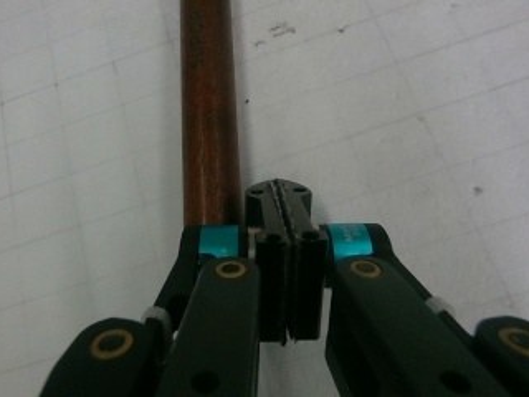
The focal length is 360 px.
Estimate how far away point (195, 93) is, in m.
0.12
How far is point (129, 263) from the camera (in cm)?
11.8
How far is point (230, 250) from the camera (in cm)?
7.9
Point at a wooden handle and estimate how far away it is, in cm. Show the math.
Position in the image: (210, 136)
Opposite edges: (182, 112), (235, 111)
Apparent span = sqrt((235 - 182)**2 + (112 - 111)**2) = 53 px
Physical span ~ 1.7 cm
Distance from the camera = focal length * physical span / apparent span = 360 * 1.7 / 53 = 11.5 cm
